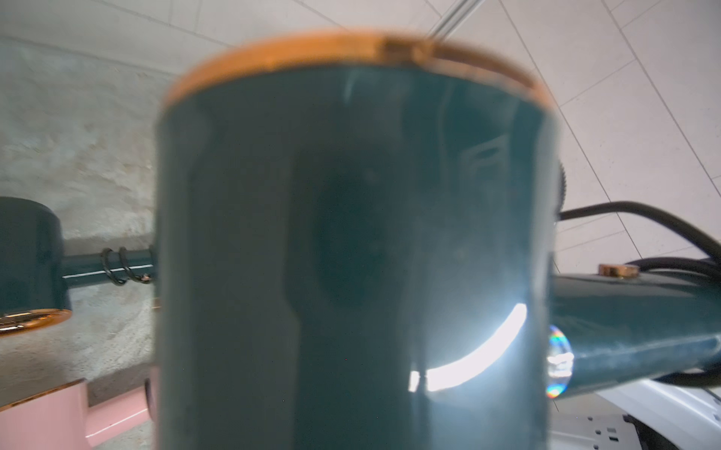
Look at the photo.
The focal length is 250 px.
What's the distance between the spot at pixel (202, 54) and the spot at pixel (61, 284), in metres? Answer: Around 0.440 metres, point to point.
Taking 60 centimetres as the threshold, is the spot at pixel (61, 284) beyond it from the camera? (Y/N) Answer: N.
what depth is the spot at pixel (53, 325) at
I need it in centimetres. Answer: Close to 26.2 centimetres.
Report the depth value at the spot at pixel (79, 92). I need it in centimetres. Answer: The depth is 35.2 centimetres.
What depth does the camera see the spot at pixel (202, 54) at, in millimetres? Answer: 486 millimetres, roughly.
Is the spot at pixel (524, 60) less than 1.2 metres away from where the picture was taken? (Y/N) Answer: Y.
